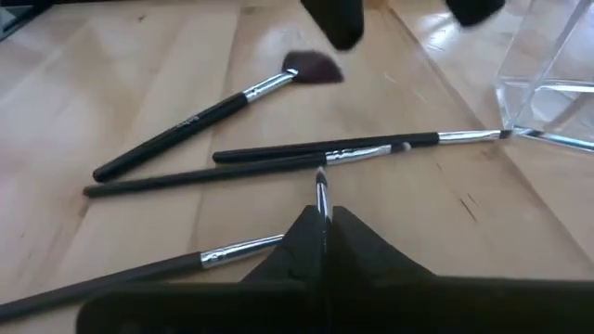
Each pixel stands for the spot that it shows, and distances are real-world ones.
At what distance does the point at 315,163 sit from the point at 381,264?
0.107 m

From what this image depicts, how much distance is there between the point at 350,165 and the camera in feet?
0.559

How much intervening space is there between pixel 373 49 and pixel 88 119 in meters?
0.229

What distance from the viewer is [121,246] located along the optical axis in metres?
0.145

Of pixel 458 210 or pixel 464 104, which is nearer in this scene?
pixel 458 210

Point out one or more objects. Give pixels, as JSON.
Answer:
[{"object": "small clear plastic container", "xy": [553, 88]}]

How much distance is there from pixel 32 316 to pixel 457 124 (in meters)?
0.239

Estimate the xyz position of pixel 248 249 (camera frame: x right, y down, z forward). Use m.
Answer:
(-0.021, 0.036, 0.135)

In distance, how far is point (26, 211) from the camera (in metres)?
0.161

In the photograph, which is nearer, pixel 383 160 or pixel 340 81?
pixel 383 160

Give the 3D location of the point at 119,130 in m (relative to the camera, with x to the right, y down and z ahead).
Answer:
(-0.119, -0.026, 0.202)

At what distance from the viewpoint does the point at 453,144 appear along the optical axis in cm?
17.7

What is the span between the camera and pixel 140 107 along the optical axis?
21.9 centimetres

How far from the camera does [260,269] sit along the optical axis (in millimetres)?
63

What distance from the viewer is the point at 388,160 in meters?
0.172

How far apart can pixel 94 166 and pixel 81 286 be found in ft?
0.261

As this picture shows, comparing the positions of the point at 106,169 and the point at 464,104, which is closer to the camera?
the point at 106,169

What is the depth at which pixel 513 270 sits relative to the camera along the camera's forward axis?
126 mm
